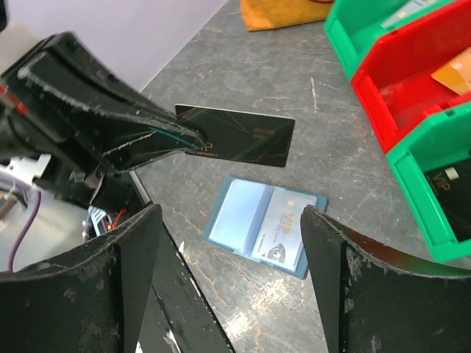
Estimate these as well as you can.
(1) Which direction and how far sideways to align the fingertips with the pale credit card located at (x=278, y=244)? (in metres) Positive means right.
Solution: +0.058
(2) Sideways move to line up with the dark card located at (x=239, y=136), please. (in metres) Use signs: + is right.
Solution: +0.007
